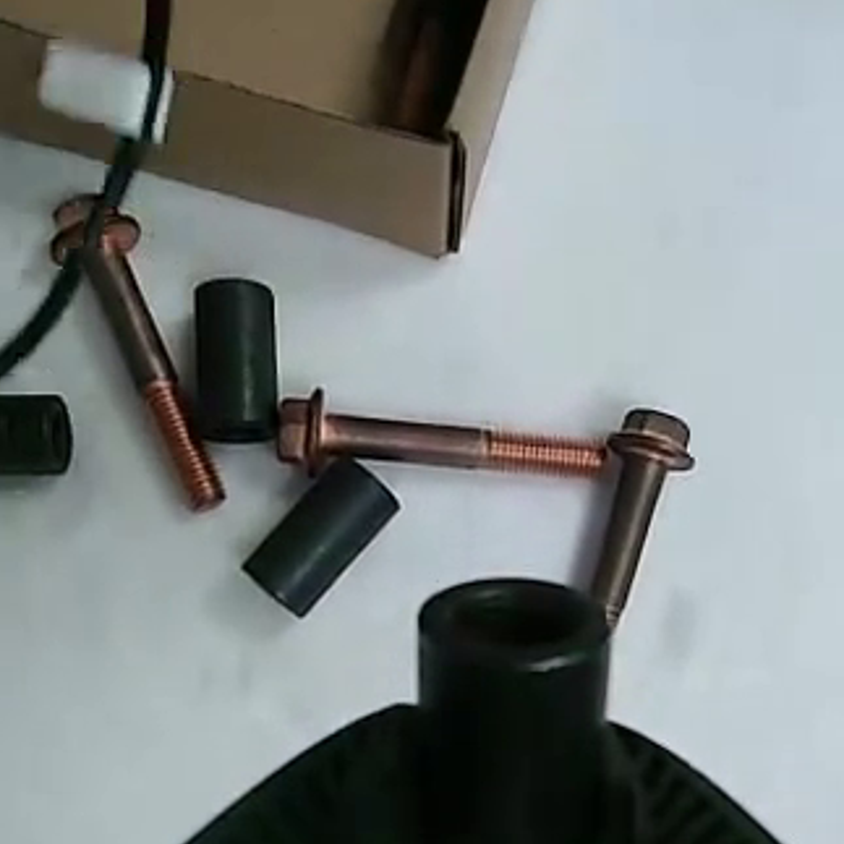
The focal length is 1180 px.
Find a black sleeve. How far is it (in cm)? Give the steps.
Position in the image: (510, 753)
Edge pixels: (424, 771), (612, 775)
Apparent size = √((612 - 424)² + (775 - 771)²) = 188 px
Real size ≈ 2.0 cm
Distance = focal length × real size / apparent size = 1180 × 2.0 / 188 = 12.6 cm
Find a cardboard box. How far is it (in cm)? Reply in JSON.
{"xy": [184, 95], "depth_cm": 23.6}
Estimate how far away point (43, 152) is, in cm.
27.4
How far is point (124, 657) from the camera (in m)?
0.258
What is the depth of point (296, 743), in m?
0.257
